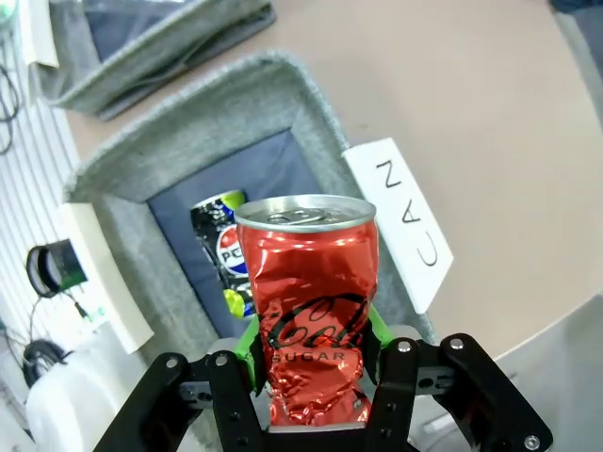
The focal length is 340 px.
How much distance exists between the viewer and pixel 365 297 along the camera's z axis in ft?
0.40

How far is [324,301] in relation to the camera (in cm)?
12.0

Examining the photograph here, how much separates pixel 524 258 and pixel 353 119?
221 mm

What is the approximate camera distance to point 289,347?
0.400 feet

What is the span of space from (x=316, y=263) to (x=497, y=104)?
0.29 m

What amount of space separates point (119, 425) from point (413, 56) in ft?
1.17

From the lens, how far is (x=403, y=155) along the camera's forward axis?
311 mm

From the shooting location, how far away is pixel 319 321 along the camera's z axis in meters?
0.12

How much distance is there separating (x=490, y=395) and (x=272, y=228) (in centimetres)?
8.6

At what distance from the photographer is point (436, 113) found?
0.976 feet

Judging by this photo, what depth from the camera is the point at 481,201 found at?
11.69 inches

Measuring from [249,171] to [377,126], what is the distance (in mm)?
130

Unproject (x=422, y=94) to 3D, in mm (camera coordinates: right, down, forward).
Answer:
(122, -136, 297)

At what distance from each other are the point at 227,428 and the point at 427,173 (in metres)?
0.29

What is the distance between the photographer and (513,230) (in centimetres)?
29.3

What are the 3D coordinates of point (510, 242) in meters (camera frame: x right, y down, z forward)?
(0.212, 0.006, 0.294)

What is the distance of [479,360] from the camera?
9.5cm

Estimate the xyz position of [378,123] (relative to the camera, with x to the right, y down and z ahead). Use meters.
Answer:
(0.079, -0.108, 0.311)

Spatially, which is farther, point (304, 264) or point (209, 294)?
point (209, 294)

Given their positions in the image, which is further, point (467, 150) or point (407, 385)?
point (467, 150)
